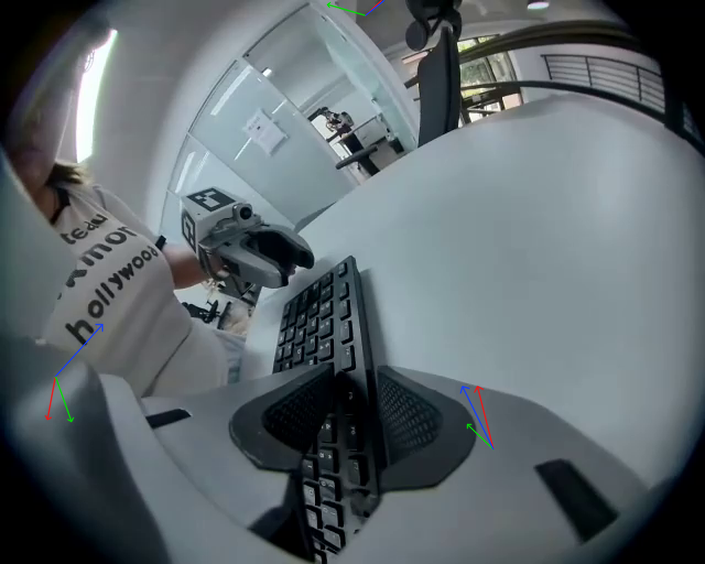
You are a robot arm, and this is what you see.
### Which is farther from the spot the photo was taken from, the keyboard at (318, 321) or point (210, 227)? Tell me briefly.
From the camera's viewpoint, the farther of the keyboard at (318, 321) and point (210, 227) is point (210, 227).

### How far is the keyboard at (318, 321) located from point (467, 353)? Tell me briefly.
Between the keyboard at (318, 321) and point (467, 353), the distance is 0.118 m.

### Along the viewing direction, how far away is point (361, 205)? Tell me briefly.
The z-distance from the camera to point (361, 205) is 0.276 m.

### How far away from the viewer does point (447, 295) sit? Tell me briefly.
Point (447, 295) appears at a camera distance of 0.114 m.

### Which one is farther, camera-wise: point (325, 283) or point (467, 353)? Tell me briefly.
Of the two, point (325, 283) and point (467, 353), the farther is point (325, 283).

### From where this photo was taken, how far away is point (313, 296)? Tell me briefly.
The distance between the lens and point (313, 296) is 0.158 m.

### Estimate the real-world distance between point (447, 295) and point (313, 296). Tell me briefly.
distance from point (447, 295) to point (313, 296) is roughly 0.118 m

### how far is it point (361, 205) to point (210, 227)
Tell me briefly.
Taking depth into account, point (361, 205) and point (210, 227) are 0.238 m apart.

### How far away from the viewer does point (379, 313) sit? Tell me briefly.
From the lens, point (379, 313) is about 0.140 m away.

